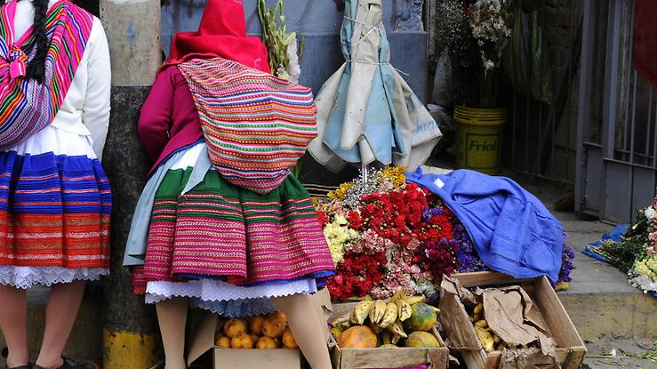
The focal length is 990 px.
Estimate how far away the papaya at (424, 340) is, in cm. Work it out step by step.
Endpoints: (405, 342), (439, 343)
True size ≈ 15.6 cm
Apparent size = √((439 - 405)² + (343 - 342)²) = 34 px
Depth = focal length × true size / apparent size = 990 × 15.6 / 34 = 454.2 cm
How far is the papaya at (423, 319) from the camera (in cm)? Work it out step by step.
Endpoints: (405, 321), (436, 321)
True size ≈ 14.7 cm
Apparent size = 436 - 405 = 31 px
Depth = focal length × true size / apparent size = 990 × 14.7 / 31 = 469.5 cm
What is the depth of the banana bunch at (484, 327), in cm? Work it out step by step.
Endpoints: (475, 305), (498, 349)
True size ≈ 23.7 cm
Apparent size = √((498 - 475)² + (349 - 305)²) = 50 px
Depth = focal length × true size / apparent size = 990 × 23.7 / 50 = 469.3 cm
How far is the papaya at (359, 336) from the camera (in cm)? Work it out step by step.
Endpoints: (335, 338), (377, 338)
True size ≈ 19.2 cm
Apparent size = 377 - 335 = 42 px
Depth = focal length × true size / apparent size = 990 × 19.2 / 42 = 452.6 cm
